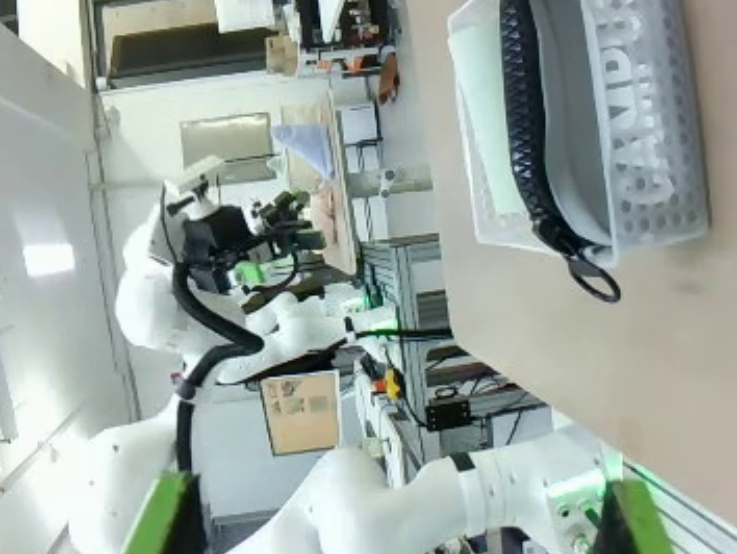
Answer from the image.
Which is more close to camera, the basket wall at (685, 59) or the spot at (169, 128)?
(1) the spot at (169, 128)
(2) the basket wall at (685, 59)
2

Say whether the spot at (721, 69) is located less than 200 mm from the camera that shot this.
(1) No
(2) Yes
1

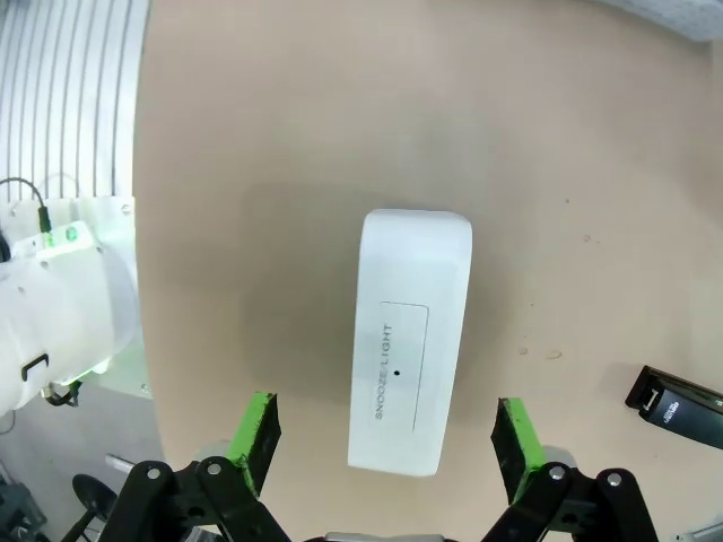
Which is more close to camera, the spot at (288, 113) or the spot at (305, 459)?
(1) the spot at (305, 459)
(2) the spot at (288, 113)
2

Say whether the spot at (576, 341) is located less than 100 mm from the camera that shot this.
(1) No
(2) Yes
1

